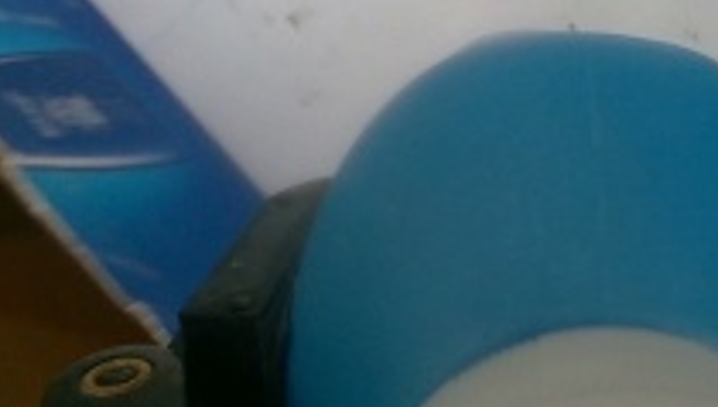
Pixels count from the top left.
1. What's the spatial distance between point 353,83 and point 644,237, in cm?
30cm
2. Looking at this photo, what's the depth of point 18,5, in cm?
32cm
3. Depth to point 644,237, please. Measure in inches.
3in
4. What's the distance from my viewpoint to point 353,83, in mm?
365mm
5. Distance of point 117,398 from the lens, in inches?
3in
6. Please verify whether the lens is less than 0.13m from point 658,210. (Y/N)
Y
